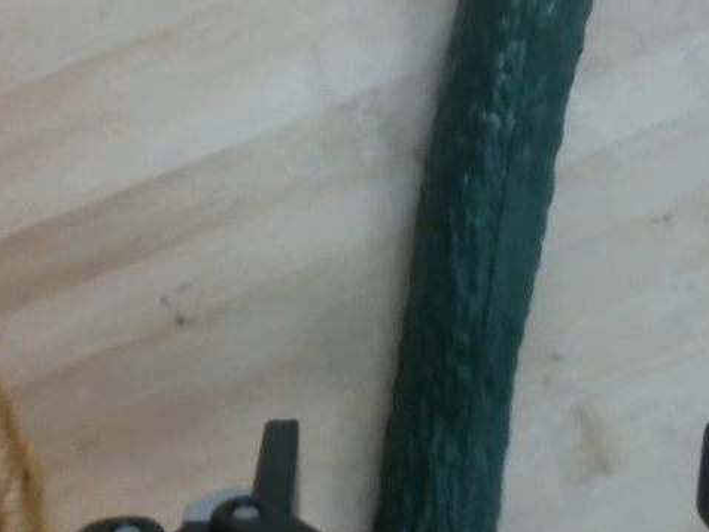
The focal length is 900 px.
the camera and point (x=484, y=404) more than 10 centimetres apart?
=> Yes.
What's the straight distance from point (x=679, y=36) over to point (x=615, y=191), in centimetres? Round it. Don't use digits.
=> Six centimetres.
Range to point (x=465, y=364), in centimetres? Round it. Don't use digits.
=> Twenty-five centimetres.
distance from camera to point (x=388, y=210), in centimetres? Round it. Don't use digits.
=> Thirty centimetres.
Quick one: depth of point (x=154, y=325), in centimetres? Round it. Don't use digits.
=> Twenty-nine centimetres.
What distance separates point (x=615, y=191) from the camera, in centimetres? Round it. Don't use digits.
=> Twenty-nine centimetres.
